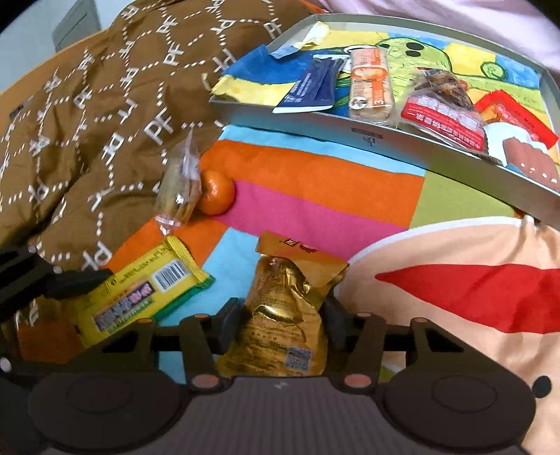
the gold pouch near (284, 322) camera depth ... 12.7 cm
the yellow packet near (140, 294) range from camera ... 16.1 cm
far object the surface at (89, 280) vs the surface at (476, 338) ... the surface at (89, 280)
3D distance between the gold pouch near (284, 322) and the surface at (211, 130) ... 22.1 cm
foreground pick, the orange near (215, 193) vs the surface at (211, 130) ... the orange near (215, 193)
